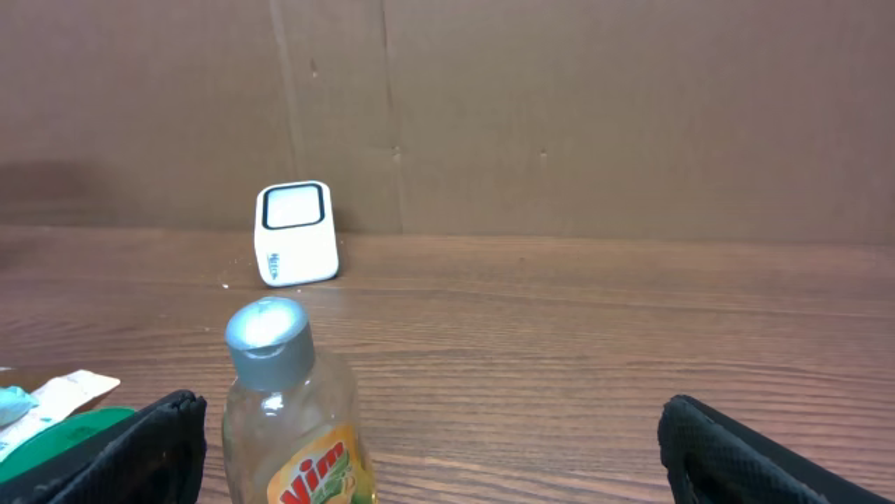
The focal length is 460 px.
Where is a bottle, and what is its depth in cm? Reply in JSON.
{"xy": [297, 461], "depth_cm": 18.2}
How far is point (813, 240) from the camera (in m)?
0.560
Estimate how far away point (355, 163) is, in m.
0.625
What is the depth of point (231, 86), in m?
0.608
